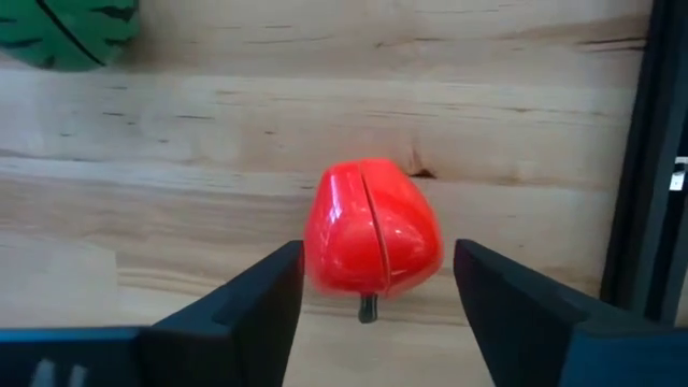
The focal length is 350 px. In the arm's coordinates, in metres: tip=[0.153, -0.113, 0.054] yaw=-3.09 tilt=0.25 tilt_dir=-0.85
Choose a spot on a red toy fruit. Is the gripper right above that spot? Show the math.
Red toy fruit: pixel (374, 241)
Where the gripper would land: (383, 245)
Gap right in the image ≈ -0.003 m
Gap up in the image ≈ 0.001 m
Image right, in the arm's axes = (cos(yaw), sin(yaw)) = (cos(-3.09), sin(-3.09)) = (-0.999, -0.052)
Image up, in the arm's axes = (-sin(yaw), cos(yaw)) = (0.052, -0.999)
Move = gap right · image right + gap up · image up = -0.003 · (-0.999, -0.052) + 0.001 · (0.052, -0.999) = (0.003, -0.001) m
Goal = tip + move = (0.153, -0.113) + (0.003, -0.001) = (0.156, -0.114) m
Length of the move = √(0.003² + (-0.001)²) = 0.003 m
Lined up (within 0.02 m)? 0.003 < 0.02, so yes
